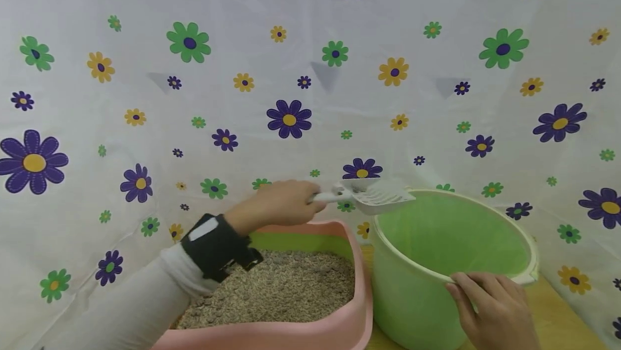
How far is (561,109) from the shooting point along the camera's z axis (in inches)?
19.39

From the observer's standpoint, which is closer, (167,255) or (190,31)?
(167,255)

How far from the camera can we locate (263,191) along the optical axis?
1.098 ft

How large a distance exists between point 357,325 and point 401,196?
0.832ft

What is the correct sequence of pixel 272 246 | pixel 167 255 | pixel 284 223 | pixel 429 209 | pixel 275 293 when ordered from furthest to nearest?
1. pixel 272 246
2. pixel 275 293
3. pixel 429 209
4. pixel 284 223
5. pixel 167 255

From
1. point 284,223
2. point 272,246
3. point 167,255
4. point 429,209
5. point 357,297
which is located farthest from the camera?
point 272,246

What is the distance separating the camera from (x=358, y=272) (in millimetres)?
486

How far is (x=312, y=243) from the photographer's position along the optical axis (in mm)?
718

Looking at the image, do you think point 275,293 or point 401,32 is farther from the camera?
point 275,293

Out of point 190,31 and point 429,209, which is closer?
point 190,31

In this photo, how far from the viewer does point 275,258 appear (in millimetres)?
694

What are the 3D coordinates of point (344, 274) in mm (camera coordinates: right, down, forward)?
(84, 271, 624)

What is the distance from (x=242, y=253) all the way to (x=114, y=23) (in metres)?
0.52

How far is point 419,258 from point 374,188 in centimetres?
24.8

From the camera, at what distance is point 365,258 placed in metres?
0.59

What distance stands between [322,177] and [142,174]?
42.3 centimetres

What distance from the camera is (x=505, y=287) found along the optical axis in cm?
30.1

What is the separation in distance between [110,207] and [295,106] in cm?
43.8

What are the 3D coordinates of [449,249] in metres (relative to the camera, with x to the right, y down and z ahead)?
(0.304, 0.182, 0.542)

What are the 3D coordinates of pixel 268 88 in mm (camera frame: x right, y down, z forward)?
(-86, -195, 522)

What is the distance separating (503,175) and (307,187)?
0.53m

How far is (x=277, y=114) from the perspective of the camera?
21.60 inches

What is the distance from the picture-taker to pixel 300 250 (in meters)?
0.71
